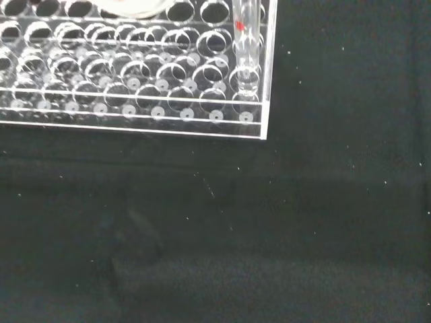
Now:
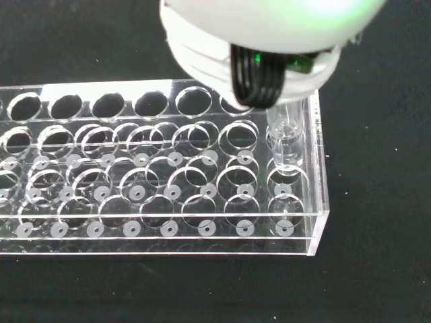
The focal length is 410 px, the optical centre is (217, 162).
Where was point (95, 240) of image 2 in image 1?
[101, 116]
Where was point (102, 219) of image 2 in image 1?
[106, 99]
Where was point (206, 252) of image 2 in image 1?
[186, 132]
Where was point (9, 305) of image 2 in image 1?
[35, 161]
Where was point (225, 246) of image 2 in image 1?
[201, 129]
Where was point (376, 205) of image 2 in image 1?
[318, 105]
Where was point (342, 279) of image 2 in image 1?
[284, 156]
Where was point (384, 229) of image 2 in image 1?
[321, 123]
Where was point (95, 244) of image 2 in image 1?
[101, 120]
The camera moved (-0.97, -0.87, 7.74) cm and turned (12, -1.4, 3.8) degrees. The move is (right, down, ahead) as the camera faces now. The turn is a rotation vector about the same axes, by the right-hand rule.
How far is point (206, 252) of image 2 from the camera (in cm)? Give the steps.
Match in image 1: (186, 132)
Lens distortion: small
Without the rotation = (186, 132) rotated by (-12, 1.4, -3.8) degrees = (197, 220)
Disparity in y = 220 - 252 = -32 px
Pixels from centre = 220 - 162 = 58 px
Depth = (focal length * move down - pixels from centre * move ahead) / disparity = (410 * (-0.87) - 58 * 7.74) / (-32) = (-356.7 - 448.92) / (-32) = -805.62 / (-32) = 25.2 cm
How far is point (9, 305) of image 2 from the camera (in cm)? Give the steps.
Match in image 1: (35, 161)
Lens distortion: small
Without the rotation = (35, 161) rotated by (-12, 1.4, -3.8) degrees = (46, 260)
Disparity in y = 260 - 305 = -45 px
Pixels from centre = 260 - 162 = 98 px
Depth = (focal length * move down - pixels from centre * move ahead) / disparity = (410 * (-0.87) - 98 * 7.74) / (-45) = (-356.7 - 758.52) / (-45) = -1115.22 / (-45) = 24.8 cm
